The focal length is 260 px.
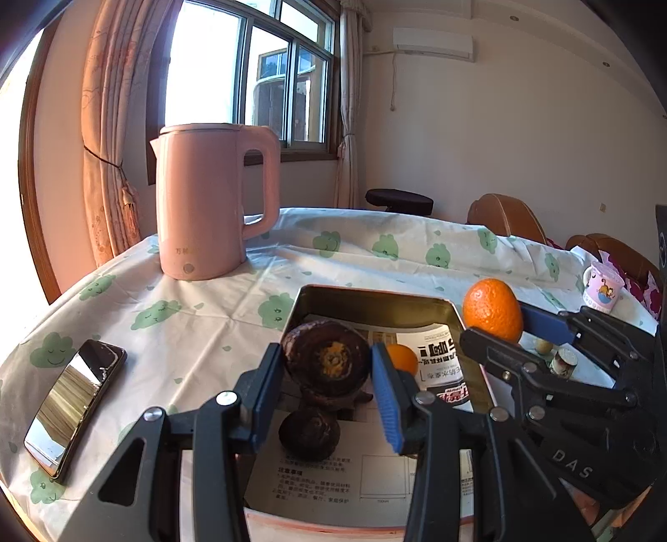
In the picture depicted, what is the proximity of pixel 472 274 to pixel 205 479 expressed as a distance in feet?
1.422

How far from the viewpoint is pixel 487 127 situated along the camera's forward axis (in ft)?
5.545

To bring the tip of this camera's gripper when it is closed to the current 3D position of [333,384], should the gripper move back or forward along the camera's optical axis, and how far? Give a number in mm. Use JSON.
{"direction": "back", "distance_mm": 25}

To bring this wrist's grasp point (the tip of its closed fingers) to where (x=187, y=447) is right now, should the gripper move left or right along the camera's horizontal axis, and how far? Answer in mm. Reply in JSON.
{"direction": "left", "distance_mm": 45}

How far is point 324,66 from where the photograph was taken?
1671mm

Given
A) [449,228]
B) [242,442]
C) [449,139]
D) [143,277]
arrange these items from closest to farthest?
[242,442] < [143,277] < [449,228] < [449,139]

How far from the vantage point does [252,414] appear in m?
0.071

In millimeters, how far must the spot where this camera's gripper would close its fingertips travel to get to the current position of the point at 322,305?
124

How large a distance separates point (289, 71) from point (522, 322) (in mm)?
2014

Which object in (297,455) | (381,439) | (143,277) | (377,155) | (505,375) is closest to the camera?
(505,375)

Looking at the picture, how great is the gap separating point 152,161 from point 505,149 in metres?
2.687

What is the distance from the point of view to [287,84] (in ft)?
4.573

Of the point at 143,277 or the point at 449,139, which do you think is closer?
the point at 143,277

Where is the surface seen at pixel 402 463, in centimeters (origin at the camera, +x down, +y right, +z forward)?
(11.8, 5.1, 13.4)

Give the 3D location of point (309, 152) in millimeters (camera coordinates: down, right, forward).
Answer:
(-1036, -128, 1794)

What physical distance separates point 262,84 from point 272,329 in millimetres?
1722

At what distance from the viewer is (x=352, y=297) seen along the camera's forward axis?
0.245m

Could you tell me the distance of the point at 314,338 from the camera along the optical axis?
0.365 feet

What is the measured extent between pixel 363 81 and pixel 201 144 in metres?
2.619

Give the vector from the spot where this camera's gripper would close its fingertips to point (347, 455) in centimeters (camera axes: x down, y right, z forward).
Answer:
(7.7, 1.4, 1.0)

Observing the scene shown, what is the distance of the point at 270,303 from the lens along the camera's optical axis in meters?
0.287

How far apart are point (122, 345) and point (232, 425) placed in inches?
9.08

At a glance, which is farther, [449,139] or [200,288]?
[449,139]

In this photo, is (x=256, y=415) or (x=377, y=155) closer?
(x=256, y=415)

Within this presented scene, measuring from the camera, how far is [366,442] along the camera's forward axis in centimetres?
14.9

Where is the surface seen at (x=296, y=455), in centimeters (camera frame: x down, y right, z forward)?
(10.2, -1.8, 12.8)

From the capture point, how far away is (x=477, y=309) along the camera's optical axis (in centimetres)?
12.2
